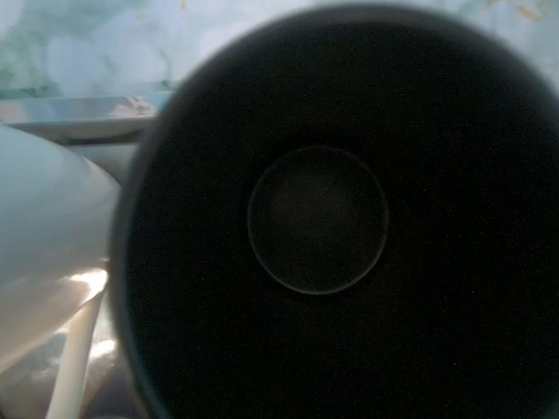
Give me the side offset to the black cup, measured from the fingertips. No need to be exact. Don't use digits.
Answer:
right: four centimetres
After a 2.5 centimetres push forward along its pointing axis, is the end effector still shy of the black cup? Write 1 for yes and 0 for no.
Answer:
1
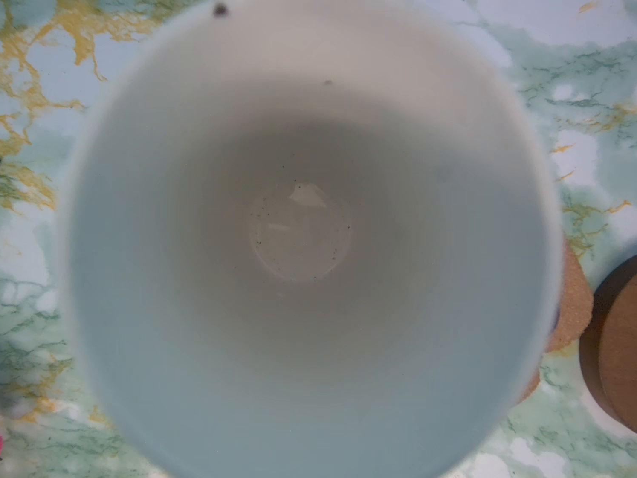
Give me the side offset to the scratched brown disc at (615, 349), measured from the fingertips. No need to be exact. Don't use digits.
Answer:
right: nineteen centimetres
After a 3 centimetres push forward along its pointing axis, is the end effector still shy of the scratched brown disc at (615, 349)? Write 1 for yes and 0 for no.
Answer:
1
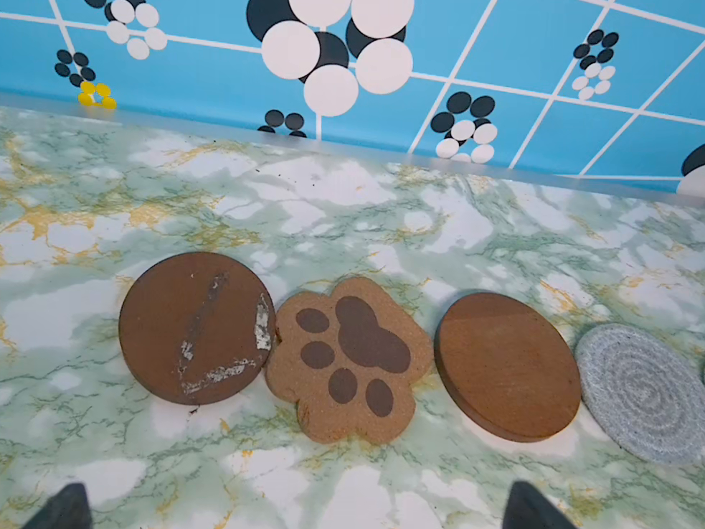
Give me the side offset to the scratched brown disc at (195, 328), measured from the fingertips. No need to be exact. Don't use digits.
Answer:
left: seven centimetres
After a 9 centimetres push forward along its pointing axis, is the end effector still shy of the scratched brown disc at (195, 328)? Write 1 for yes and 0 for no.
Answer:
1
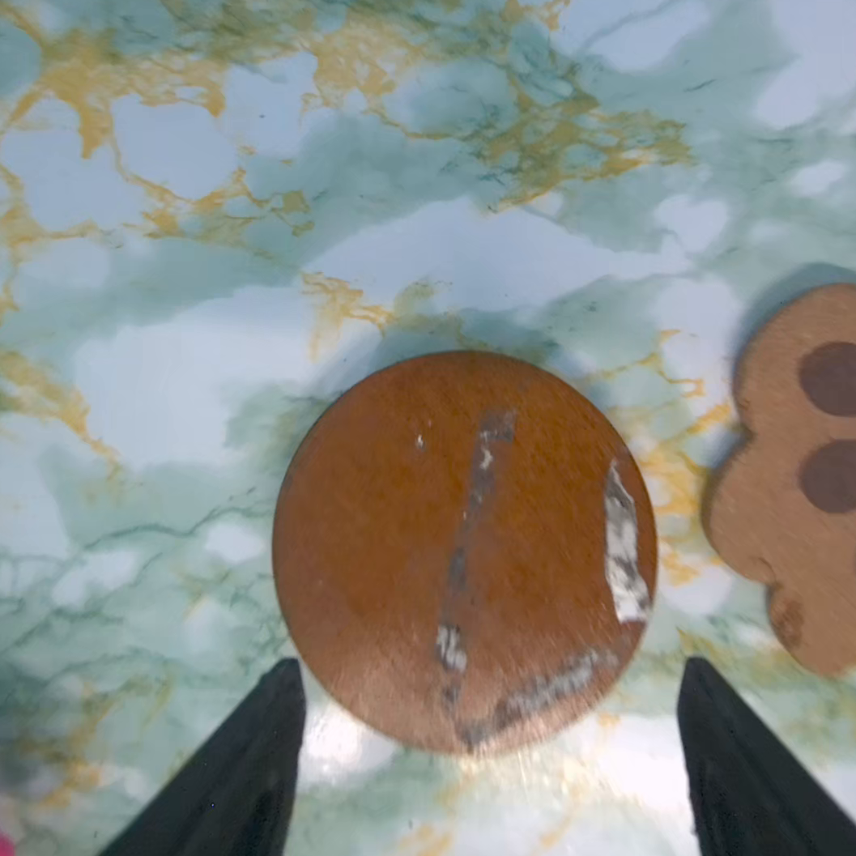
After a 4 centimetres push forward along its pointing axis, is the end effector still shy of the scuffed brown disc at (462, 472)? Write 1 for yes and 0 for no.
Answer:
1
